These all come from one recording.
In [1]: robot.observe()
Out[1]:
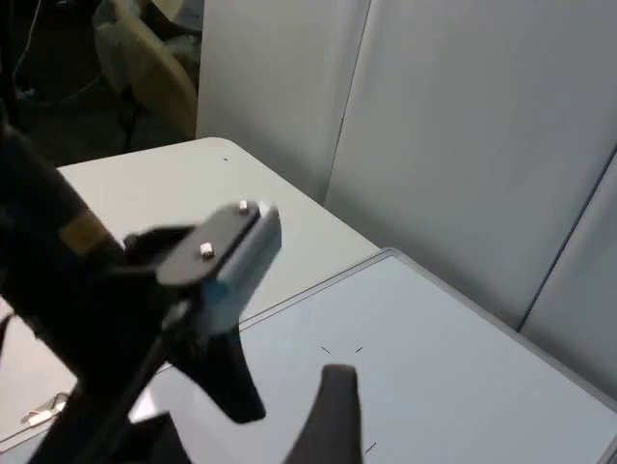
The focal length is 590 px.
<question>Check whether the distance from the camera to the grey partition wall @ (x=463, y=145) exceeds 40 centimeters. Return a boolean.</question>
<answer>True</answer>
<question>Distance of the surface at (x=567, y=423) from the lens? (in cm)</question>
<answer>About 66.7 centimeters.</answer>
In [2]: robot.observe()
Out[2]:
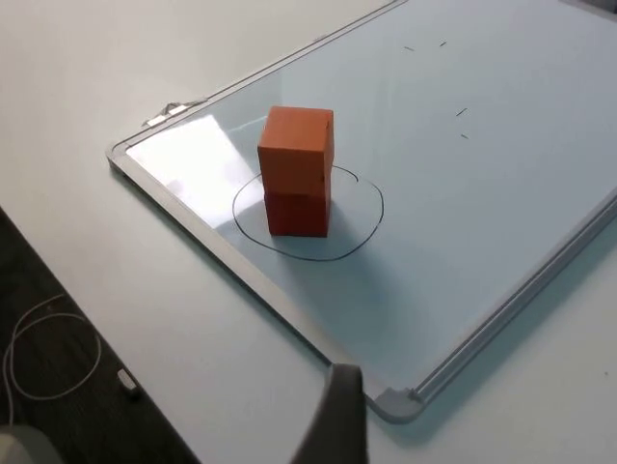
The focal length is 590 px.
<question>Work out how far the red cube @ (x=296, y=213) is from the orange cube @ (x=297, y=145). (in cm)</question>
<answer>That's roughly 6.9 centimeters.</answer>
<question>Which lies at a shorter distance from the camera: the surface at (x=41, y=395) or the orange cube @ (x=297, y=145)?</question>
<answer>The orange cube @ (x=297, y=145) is in front.</answer>
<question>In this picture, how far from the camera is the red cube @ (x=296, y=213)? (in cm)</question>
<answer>The red cube @ (x=296, y=213) sits about 48.2 centimeters away.</answer>
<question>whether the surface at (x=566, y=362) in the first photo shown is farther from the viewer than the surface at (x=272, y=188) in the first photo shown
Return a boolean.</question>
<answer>False</answer>
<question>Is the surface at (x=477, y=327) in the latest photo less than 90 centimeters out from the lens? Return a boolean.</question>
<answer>True</answer>
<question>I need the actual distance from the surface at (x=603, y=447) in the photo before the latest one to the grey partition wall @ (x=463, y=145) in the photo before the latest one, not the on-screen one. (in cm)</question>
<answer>Looks like 40.0 centimeters.</answer>
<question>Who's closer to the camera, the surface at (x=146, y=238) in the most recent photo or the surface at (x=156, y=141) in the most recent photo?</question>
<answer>The surface at (x=146, y=238) in the most recent photo is in front.</answer>
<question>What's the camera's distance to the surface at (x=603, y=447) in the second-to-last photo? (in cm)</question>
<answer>The camera is 64.7 centimeters from the surface at (x=603, y=447) in the second-to-last photo.</answer>
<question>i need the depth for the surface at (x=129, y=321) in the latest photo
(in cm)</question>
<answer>About 46.1 centimeters.</answer>
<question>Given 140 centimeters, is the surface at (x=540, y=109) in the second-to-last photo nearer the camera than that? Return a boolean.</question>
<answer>True</answer>
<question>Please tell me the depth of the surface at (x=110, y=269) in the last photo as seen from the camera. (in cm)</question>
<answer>Its depth is about 49.6 centimeters.</answer>
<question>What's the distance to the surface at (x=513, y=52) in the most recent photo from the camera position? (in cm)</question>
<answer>It's roughly 68.5 centimeters from the lens.</answer>
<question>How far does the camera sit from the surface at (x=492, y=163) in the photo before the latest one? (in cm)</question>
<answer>76.8 centimeters.</answer>
